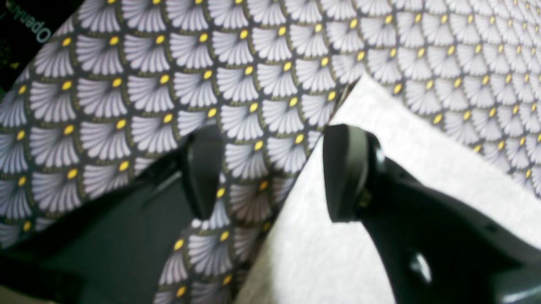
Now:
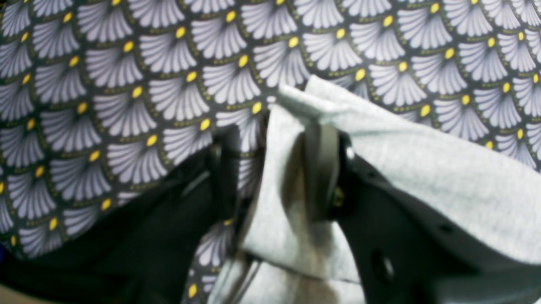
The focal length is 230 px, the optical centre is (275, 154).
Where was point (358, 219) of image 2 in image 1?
on the gripper
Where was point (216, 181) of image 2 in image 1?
on the gripper
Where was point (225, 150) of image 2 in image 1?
on the gripper
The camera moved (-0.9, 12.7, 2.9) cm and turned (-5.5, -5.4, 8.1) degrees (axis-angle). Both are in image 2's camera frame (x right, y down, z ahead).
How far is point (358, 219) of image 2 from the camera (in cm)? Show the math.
In image 1: it moves with the camera, so can't triangulate
Depth by eye ≈ 8.2 cm
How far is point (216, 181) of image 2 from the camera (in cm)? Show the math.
In image 1: it moves with the camera, so can't triangulate
Depth by eye ≈ 8.9 cm
